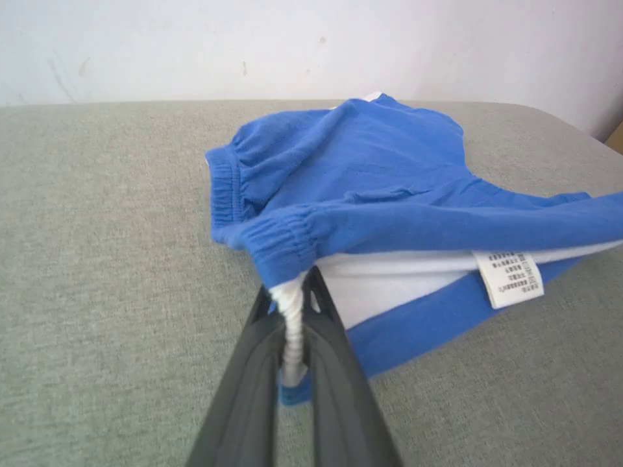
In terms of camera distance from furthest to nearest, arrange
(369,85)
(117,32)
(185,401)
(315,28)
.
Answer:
(369,85) → (315,28) → (117,32) → (185,401)

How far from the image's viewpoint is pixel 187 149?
27.4 cm

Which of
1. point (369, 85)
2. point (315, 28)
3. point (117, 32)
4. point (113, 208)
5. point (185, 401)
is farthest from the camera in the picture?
point (369, 85)

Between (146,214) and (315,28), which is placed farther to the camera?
(315,28)

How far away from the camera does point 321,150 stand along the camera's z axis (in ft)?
0.905

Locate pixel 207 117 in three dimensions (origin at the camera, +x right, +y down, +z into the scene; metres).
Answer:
(-0.104, -0.117, 0.314)

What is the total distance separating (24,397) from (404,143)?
0.328 metres

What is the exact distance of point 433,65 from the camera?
58.7 centimetres

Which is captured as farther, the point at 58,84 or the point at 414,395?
the point at 58,84

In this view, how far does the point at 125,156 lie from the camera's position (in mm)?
255

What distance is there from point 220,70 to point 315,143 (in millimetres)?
298

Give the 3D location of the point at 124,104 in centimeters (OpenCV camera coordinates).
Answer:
(-18.8, -13.0, 30.9)

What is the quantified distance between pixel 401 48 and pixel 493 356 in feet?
1.736

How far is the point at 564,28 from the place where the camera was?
621mm

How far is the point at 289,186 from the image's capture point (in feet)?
0.766

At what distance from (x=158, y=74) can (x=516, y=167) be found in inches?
18.63

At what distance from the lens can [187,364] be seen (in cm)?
16.1

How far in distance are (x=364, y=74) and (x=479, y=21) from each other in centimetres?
23.3

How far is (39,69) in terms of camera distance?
0.382 metres

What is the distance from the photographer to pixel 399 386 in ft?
0.558

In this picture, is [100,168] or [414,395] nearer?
[414,395]

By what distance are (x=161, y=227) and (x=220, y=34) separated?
35.3cm

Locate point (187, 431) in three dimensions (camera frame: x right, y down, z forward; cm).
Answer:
(-5.6, 9.0, 14.4)
